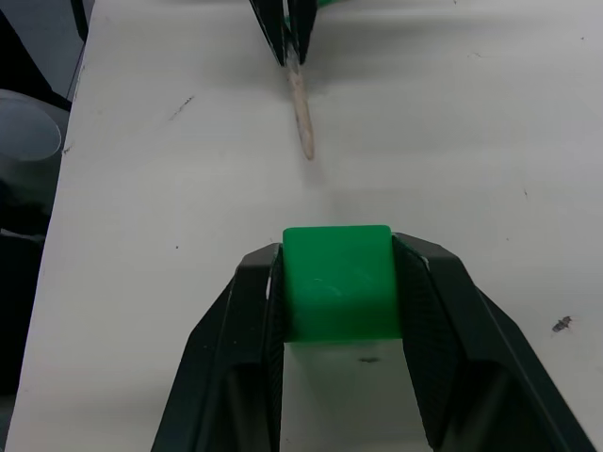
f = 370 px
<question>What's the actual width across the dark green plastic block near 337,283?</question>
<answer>Around 2.6 centimeters, I'd say.</answer>
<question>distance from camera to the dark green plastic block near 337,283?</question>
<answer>8.5 centimeters from the camera.</answer>
